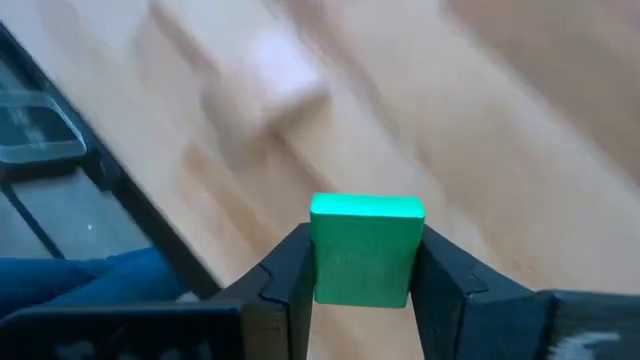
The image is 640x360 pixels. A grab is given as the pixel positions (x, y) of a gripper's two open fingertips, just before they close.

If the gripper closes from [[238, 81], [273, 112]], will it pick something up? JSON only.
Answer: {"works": false, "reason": "too_narrow"}

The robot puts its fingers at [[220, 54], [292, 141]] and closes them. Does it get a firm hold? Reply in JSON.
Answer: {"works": true}

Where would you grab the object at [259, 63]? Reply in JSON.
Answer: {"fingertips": [[220, 53], [292, 142]]}

